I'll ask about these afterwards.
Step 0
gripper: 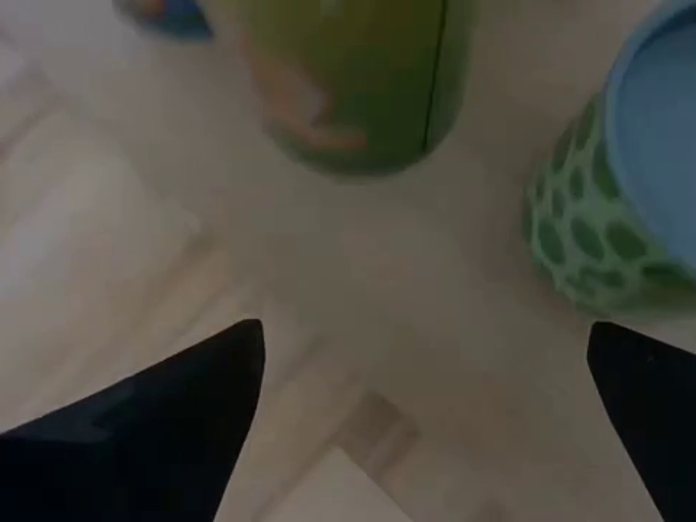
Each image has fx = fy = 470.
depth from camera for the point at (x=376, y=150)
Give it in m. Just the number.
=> 0.133
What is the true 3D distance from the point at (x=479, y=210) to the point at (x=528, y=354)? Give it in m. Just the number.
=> 0.045
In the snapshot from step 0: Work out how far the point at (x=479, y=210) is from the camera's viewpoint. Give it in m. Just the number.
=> 0.142
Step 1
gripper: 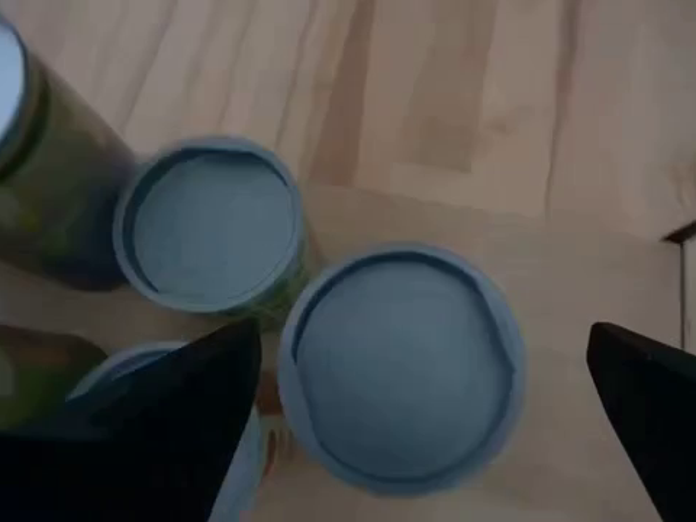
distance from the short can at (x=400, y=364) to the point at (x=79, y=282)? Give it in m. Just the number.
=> 0.149
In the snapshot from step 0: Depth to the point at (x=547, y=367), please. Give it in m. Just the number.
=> 0.131
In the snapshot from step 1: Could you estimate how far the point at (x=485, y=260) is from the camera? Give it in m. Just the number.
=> 0.213
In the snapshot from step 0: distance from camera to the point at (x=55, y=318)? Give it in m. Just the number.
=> 0.197
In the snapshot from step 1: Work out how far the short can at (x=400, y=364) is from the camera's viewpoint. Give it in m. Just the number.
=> 0.123
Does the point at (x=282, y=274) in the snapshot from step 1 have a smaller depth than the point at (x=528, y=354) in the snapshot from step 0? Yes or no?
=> no
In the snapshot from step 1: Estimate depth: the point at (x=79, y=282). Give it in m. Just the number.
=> 0.204
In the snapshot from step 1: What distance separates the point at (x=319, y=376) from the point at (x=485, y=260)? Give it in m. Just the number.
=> 0.117
